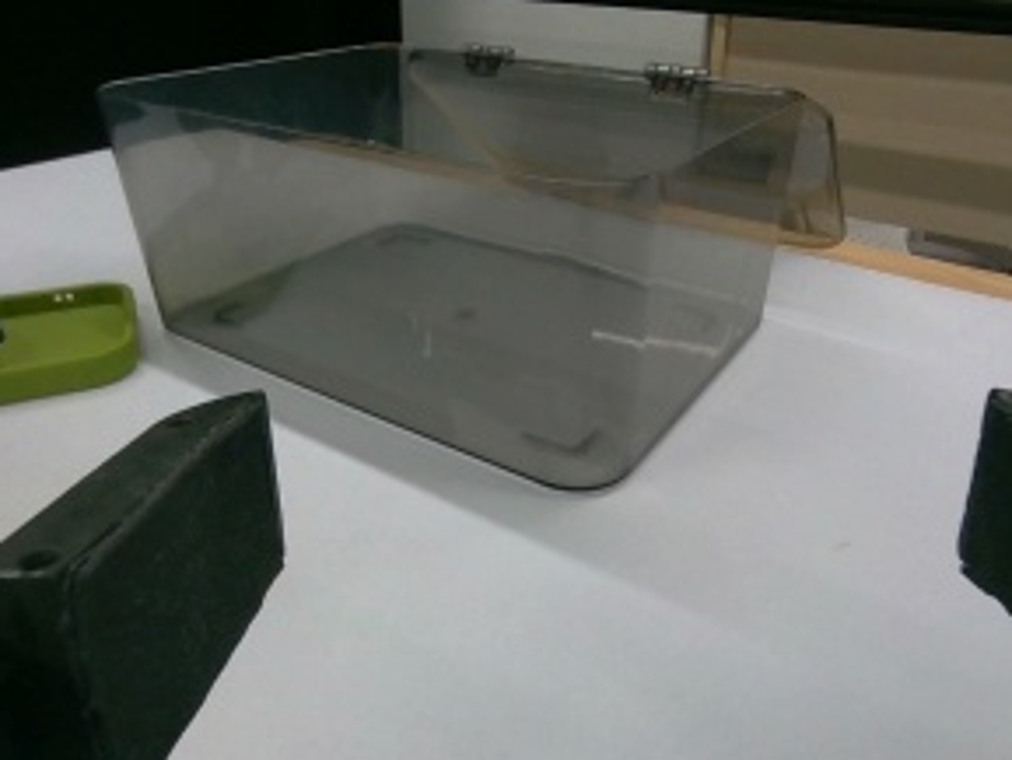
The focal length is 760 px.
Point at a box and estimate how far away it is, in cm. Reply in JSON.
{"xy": [428, 306], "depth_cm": 22.9}
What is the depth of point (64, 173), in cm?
52.6
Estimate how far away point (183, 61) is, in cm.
116.2
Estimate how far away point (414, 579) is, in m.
0.202
